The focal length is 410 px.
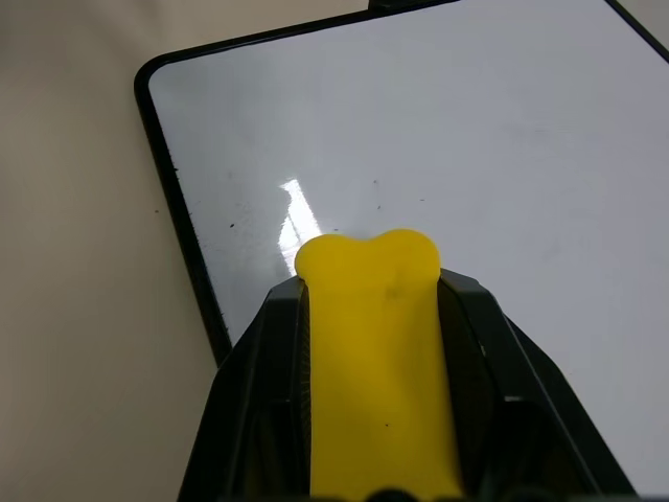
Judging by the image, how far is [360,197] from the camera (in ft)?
0.437

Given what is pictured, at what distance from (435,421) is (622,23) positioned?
0.197m

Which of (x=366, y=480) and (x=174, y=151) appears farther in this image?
(x=174, y=151)

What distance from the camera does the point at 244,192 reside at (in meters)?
0.129

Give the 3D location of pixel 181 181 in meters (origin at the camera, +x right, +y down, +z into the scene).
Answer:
(-0.047, -0.022, 0.130)

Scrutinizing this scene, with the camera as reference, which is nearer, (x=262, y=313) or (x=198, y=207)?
(x=262, y=313)

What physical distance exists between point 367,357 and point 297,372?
0.021 meters

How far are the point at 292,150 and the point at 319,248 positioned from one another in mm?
50

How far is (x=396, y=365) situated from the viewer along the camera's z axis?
0.267ft

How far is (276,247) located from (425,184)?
0.054m

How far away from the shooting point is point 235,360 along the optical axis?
2.69 inches

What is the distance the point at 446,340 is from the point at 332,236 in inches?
1.48

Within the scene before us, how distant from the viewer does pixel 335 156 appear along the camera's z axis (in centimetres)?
13.7

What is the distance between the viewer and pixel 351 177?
0.135m

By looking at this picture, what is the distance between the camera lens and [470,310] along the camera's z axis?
74 mm

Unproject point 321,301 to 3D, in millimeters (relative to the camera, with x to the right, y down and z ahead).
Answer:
(-2, 11, 89)

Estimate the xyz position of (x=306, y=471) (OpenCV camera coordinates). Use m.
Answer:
(-0.004, 0.036, 0.068)

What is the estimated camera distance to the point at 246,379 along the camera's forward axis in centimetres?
6.4

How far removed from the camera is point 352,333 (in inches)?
3.24

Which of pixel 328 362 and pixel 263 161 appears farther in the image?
pixel 263 161

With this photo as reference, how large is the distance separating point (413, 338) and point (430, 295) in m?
0.011
